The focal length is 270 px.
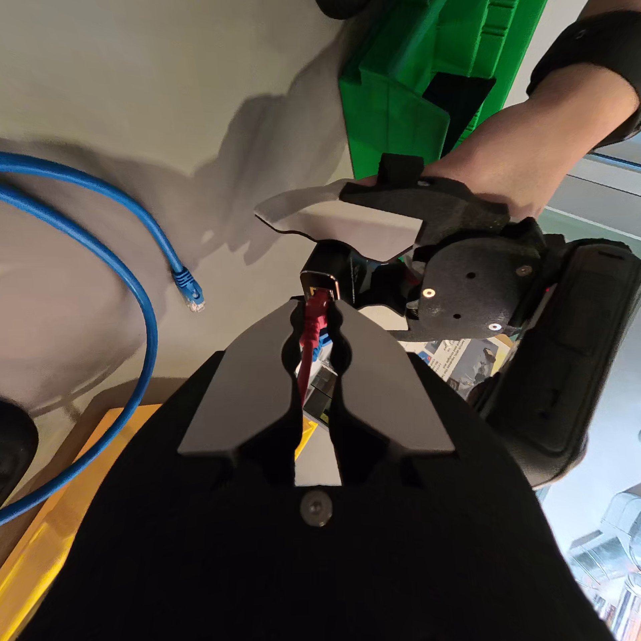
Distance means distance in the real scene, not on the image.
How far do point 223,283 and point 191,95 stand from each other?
0.13 metres

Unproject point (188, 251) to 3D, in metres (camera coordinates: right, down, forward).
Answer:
(-0.092, -0.049, 0.189)

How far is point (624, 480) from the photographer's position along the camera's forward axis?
2.15 meters

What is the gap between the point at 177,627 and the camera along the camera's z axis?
0.04 meters

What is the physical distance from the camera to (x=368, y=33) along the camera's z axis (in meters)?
0.22

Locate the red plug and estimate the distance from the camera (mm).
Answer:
(317, 311), 137 mm

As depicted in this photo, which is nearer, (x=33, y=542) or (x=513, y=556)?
(x=513, y=556)

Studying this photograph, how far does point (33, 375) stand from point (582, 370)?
0.25 metres

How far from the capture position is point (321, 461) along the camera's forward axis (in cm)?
335.8

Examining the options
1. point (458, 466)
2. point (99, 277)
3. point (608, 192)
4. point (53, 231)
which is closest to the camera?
point (458, 466)

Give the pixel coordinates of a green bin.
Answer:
[409, 86]

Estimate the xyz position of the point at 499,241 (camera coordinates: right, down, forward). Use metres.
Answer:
(0.077, -0.034, 0.115)

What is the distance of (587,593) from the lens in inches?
73.67

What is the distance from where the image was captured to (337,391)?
0.261ft

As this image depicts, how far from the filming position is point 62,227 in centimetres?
11.8

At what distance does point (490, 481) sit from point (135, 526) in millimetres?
72

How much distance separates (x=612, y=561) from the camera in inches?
73.93

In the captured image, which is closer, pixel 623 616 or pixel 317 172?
pixel 317 172

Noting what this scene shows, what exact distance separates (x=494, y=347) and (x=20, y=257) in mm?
605

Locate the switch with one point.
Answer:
(321, 277)

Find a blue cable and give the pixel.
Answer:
[106, 257]
